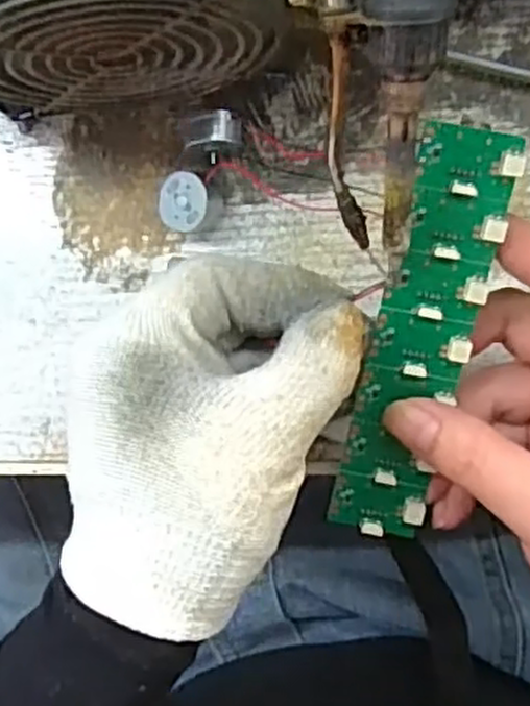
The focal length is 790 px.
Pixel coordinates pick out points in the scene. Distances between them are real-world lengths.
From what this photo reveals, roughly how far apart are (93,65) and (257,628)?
11.44 inches

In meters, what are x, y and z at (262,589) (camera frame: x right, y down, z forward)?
(-0.002, 0.122, 0.420)

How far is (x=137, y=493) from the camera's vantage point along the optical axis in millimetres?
223

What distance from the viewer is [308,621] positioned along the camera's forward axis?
43.9cm

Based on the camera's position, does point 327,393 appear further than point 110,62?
No

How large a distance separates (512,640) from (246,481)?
242mm

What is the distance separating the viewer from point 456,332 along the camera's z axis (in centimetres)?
25.8

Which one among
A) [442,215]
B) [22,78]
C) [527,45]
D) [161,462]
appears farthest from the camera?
[527,45]

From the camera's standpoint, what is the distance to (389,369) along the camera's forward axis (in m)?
0.264

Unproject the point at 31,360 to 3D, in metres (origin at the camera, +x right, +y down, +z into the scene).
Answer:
(-0.099, 0.003, 0.332)

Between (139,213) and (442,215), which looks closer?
(442,215)

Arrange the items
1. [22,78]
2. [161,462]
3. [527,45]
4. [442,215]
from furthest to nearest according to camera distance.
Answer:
[527,45]
[22,78]
[442,215]
[161,462]

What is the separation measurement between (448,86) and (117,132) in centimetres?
13.8

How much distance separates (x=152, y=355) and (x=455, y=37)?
194 mm

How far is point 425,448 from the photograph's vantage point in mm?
257

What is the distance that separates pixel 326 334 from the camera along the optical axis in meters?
0.230

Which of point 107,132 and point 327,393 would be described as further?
point 107,132

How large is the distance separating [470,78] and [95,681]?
0.855 feet

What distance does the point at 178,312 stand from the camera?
0.236m

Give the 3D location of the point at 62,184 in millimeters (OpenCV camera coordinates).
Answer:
(-87, -73, 331)

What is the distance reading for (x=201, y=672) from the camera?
433 millimetres

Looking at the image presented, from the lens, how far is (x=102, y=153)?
1.085ft
